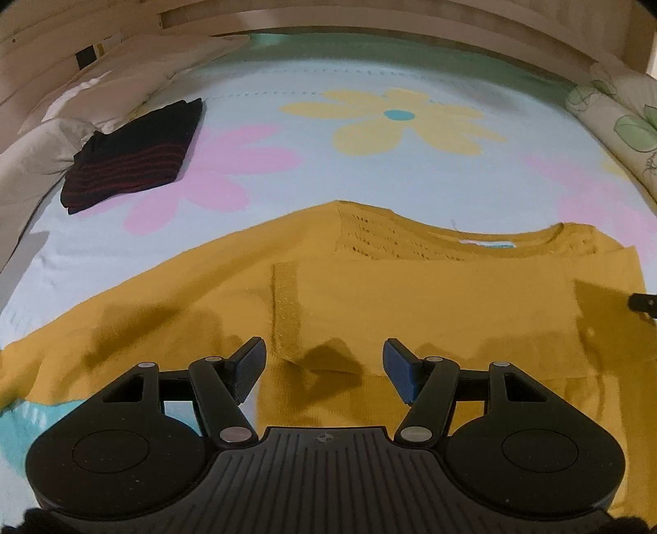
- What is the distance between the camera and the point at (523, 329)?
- 191 mm
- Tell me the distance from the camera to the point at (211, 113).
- 424 mm
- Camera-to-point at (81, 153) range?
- 349 mm
